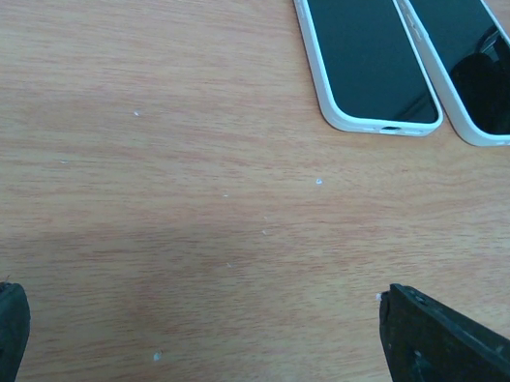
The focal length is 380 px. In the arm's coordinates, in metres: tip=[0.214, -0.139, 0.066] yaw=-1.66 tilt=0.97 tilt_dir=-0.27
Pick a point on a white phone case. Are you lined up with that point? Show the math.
White phone case: pixel (345, 123)
Where the gripper would land if lowered straight down: (164, 332)
Gap right in the image ≈ 0.092 m
Gap up in the image ≈ 0.110 m
Image right, in the arm's axes = (cos(yaw), sin(yaw)) = (cos(-1.66), sin(-1.66)) = (-0.089, -0.996)
Image up, in the arm's axes = (-sin(yaw), cos(yaw)) = (0.996, -0.089)
Move = gap right × image right + gap up × image up = 0.092 × (-0.089, -0.996) + 0.110 × (0.996, -0.089) = (0.101, -0.101) m
New position = tip + move = (0.214, -0.139) + (0.101, -0.101) = (0.315, -0.240) m
Distance to move = √(0.101² + (-0.101)²) = 0.143 m
Lined up (within 0.02 m)? 0.143 ≥ 0.02, so no
